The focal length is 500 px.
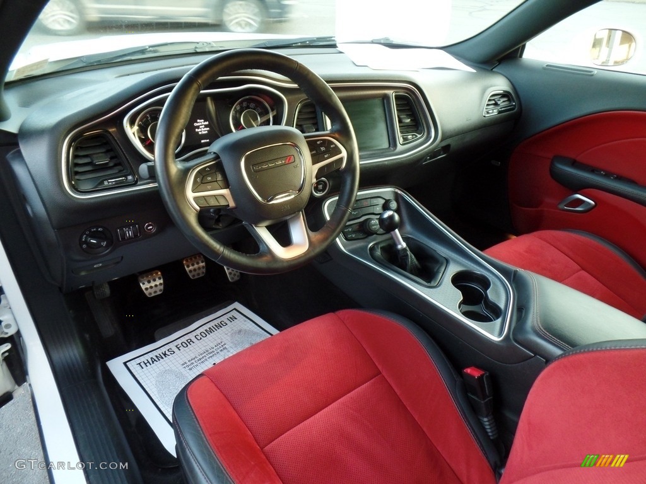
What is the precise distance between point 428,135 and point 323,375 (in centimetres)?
103

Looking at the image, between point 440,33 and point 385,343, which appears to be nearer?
point 385,343

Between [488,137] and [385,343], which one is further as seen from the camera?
[488,137]

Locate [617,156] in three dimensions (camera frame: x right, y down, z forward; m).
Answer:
(1.07, -0.31, 1.82)

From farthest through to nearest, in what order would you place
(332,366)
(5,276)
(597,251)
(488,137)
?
(488,137) → (597,251) → (5,276) → (332,366)

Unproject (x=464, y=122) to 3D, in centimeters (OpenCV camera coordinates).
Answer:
(54, -46, 192)

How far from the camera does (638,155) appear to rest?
69.5 inches

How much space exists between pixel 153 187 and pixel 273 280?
0.74 m

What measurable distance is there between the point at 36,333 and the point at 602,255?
5.80ft

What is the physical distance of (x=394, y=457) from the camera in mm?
952

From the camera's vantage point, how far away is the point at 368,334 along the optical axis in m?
1.19

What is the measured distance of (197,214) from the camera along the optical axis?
3.28 feet

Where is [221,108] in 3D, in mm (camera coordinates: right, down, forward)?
(-263, -346, 1294)

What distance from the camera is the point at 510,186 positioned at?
2223mm

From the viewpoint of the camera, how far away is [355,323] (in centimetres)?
122

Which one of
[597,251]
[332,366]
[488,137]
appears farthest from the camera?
[488,137]

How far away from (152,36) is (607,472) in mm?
1565

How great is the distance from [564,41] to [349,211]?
57.0 inches

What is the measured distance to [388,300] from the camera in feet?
4.54

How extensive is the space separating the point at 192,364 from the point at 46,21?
1045 millimetres

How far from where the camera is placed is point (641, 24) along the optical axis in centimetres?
186

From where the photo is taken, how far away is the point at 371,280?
1.41 meters
